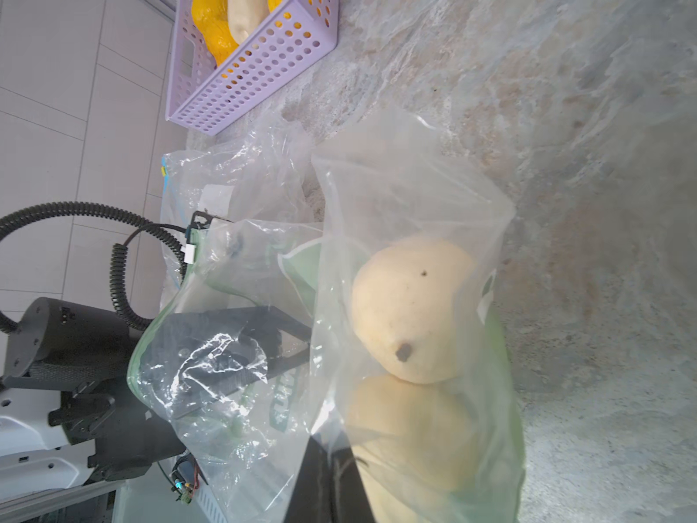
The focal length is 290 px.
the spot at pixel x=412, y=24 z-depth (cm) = 31.1
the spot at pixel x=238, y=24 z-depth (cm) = 42.4
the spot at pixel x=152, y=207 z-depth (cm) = 68.3
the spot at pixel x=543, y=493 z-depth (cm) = 19.4
